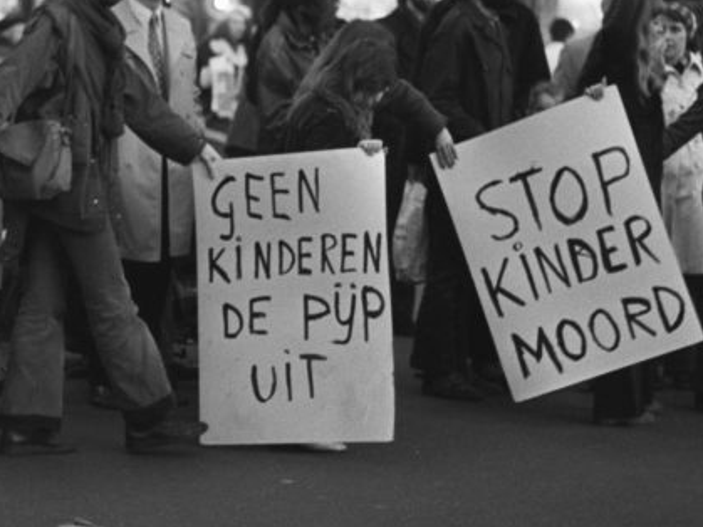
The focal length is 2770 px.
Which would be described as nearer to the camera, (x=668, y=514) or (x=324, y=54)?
(x=668, y=514)

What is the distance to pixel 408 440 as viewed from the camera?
10770 mm

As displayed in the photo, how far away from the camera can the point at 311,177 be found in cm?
1038

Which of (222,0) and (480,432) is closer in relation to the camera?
(480,432)

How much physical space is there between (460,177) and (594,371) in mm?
937

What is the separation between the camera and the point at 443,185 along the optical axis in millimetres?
11066

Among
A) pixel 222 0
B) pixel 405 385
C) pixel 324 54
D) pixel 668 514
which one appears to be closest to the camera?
pixel 668 514

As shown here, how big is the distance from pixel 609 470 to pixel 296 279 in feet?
4.46

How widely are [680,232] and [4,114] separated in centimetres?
365

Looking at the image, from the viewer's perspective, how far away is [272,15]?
37.9 ft

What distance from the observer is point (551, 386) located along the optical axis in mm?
11078

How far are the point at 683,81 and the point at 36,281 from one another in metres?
4.15

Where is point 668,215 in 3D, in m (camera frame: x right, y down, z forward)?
(1.37, -0.21, 12.05)

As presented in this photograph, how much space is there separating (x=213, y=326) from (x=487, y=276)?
1.29 metres

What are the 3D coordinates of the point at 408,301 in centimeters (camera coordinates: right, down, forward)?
(30, 20, 1481)

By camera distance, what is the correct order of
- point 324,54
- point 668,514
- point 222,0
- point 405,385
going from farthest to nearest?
point 222,0 → point 405,385 → point 324,54 → point 668,514

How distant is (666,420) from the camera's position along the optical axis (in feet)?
38.3

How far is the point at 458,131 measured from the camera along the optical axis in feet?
38.1

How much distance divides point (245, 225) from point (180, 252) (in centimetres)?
96

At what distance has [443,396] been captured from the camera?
12.1 metres

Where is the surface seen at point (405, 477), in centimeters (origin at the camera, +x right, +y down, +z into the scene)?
(19, 75, 979)

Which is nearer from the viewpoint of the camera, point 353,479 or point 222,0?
point 353,479

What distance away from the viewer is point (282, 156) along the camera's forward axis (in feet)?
34.1
